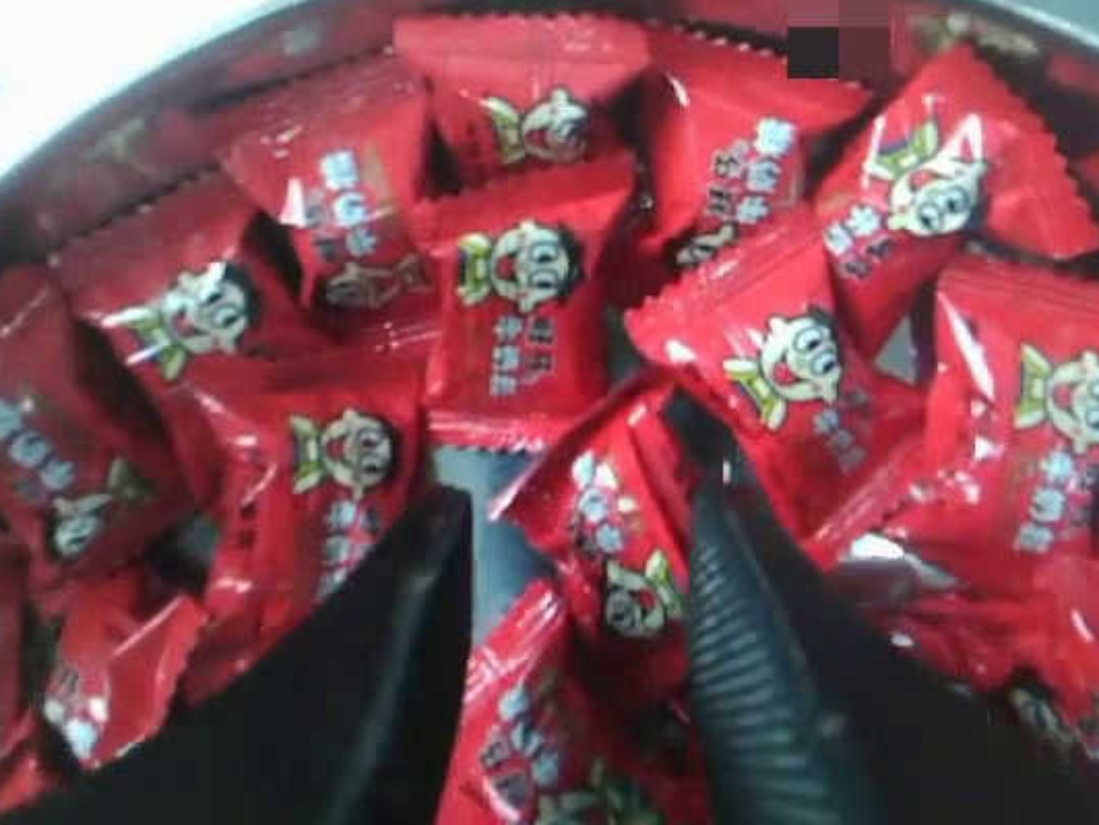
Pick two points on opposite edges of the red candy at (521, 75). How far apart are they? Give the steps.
Actual span ≈ 1.8 cm
Opposite edges: (521, 17), (521, 162)
Span in the image = 162 − 17 = 145 px
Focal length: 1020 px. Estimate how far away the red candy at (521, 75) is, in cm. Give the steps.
Depth = focal length × actual span / span in the image = 1020 × 1.8 / 145 = 12.7 cm
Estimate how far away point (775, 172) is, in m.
0.13
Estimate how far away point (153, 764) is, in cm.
6.4
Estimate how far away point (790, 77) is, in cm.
13.0
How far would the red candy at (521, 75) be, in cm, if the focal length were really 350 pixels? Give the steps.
Depth = focal length × actual span / span in the image = 350 × 1.8 / 145 = 4.3 cm
